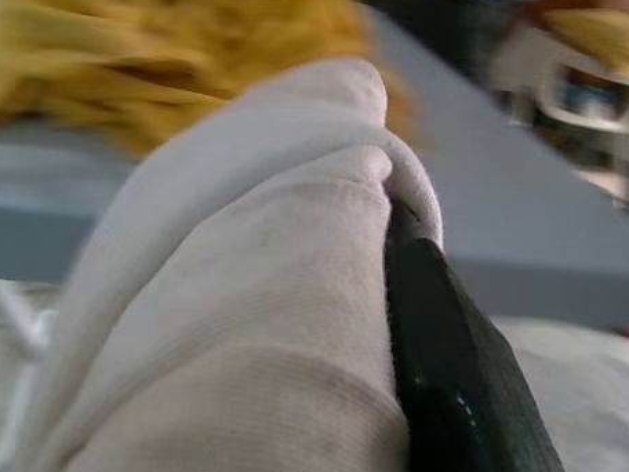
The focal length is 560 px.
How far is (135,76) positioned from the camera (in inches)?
12.02

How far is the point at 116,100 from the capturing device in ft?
0.97

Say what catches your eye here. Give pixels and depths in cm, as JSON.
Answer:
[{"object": "pale cloth", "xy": [253, 330], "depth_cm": 5.9}]

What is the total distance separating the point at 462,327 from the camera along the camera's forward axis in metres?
0.06

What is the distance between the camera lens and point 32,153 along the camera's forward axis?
0.883 ft

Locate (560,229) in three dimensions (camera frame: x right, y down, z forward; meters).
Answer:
(0.156, -0.004, 0.369)

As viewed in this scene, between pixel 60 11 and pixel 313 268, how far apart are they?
30.4 cm

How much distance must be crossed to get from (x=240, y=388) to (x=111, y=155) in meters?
0.25

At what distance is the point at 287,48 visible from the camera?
0.36 meters

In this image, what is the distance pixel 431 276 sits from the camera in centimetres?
7.1

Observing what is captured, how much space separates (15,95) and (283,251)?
280 millimetres

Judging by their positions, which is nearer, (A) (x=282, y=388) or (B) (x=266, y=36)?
(A) (x=282, y=388)

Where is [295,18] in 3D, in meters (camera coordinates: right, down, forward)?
(-0.013, -0.147, 0.371)

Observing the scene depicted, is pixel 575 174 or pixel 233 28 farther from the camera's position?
pixel 575 174

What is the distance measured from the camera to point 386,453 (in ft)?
0.19

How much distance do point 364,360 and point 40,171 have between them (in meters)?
0.25

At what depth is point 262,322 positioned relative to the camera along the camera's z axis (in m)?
0.06

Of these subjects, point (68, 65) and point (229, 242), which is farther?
point (68, 65)
